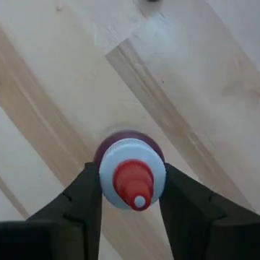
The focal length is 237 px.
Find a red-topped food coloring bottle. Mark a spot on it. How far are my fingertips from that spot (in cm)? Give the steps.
Where the fingertips would meet: pixel (129, 171), depth ≈ 10.9 cm
Red-topped food coloring bottle: pixel (130, 177), depth ≈ 8.4 cm
Forward = object depth - fingertip depth = 8.4 - 10.9 = -2.5 cm
Right of the fingertips ≈ -0.2 cm
Down from the fingertips ≈ -0.2 cm
Straight-line distance = sqrt(forward^2 + right^2 + down^2) = sqrt((-2.5)^2 + (-0.2)^2 + (-0.2)^2) = 2.5 cm
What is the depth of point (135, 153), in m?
0.10
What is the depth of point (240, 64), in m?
0.18
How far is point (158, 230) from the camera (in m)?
0.19
